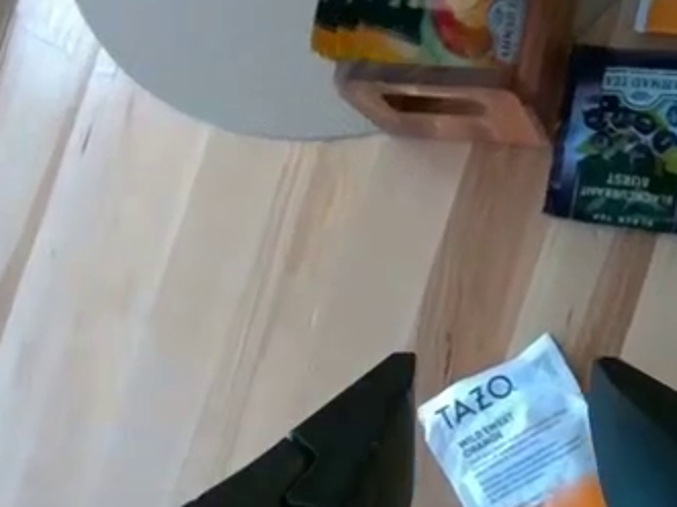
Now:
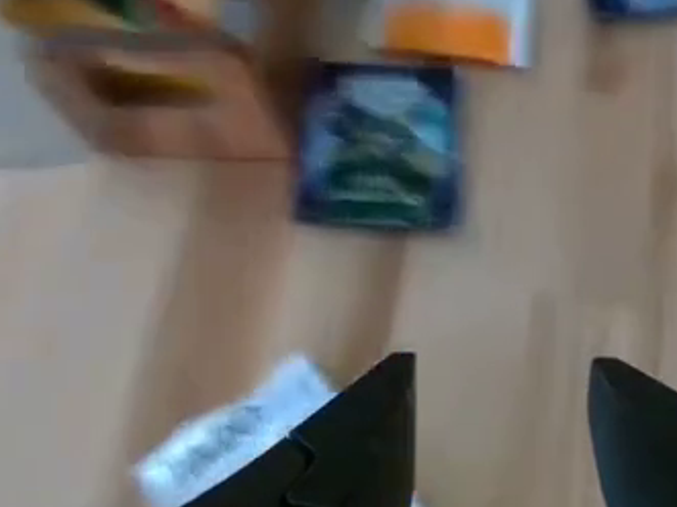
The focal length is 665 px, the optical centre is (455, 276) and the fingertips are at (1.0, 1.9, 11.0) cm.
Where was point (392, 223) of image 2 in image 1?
[638, 222]
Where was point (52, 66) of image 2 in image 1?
[357, 85]
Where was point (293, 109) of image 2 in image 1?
[558, 99]
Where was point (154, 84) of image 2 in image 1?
[437, 97]
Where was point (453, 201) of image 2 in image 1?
out of view
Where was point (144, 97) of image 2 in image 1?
[428, 105]
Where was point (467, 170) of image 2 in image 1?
out of view
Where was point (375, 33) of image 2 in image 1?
[643, 16]
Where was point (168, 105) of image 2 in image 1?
[448, 113]
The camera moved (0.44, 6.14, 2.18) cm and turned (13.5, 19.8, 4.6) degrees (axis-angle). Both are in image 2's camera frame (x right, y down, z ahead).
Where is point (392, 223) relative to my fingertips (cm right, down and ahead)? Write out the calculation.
Match in image 1: (638, 222)
Lens distortion: small
Without the rotation = (638, 222) rotated by (-13.5, -19.8, -4.6) degrees = (405, 375)
Disparity in y = 375 - 223 = 152 px
Pixels from centre = 375 - 276 = 99 px
Depth = (focal length * move down - pixels from centre * move ahead) / disparity = (665 * 6.14 - 99 * 2.18) / 152 = (4083.1 - 215.82) / 152 = 3867.28 / 152 = 25.4 cm
Right of the camera = (x - centre x) * depth / focal length = (392 - 455) * 25.4 / 665 = -2.4 cm
Down from the camera = (y - centre y) * depth / focal length = (223 - 276) * 25.4 / 665 = -2.0 cm
Offset = (right, down, depth) - fingertips = (-2.4, -2.0, 25.4) - (1.0, 1.9, 11.0) = (-3.4, -3.9, 14.4) cm
Would closing now pinch that exact spot? no
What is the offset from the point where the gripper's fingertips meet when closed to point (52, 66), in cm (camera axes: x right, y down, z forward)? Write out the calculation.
Match in image 1: (357, 85)
Lens distortion: small
Without the rotation = (357, 85) rotated by (-13.5, -19.8, -4.6) degrees = (97, 254)
Disparity in y = 254 - 66 = 188 px
Pixels from centre = 254 - 276 = -22 px
Depth = (focal length * move down - pixels from centre * move ahead) / disparity = (665 * 6.14 - (-22) * 2.18) / 188 = (4083.1 - (-47.96)) / 188 = 4131.06 / 188 = 22.0 cm
Right of the camera ≈ -13.5 cm
Down from the camera ≈ -7.0 cm
Offset = (right, down, depth) - fingertips = (-13.5, -7.0, 22.0) - (1.0, 1.9, 11.0) = (-14.5, -8.9, 11.0) cm
Would closing now pinch that exact spot? no
